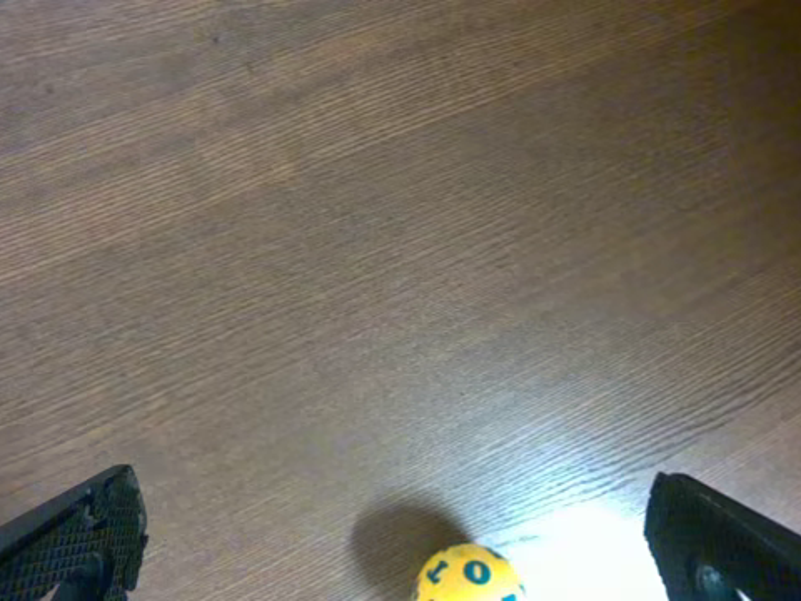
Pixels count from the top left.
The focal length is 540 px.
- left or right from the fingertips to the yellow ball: right
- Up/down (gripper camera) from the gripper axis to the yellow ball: down
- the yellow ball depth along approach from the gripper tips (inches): 5.4
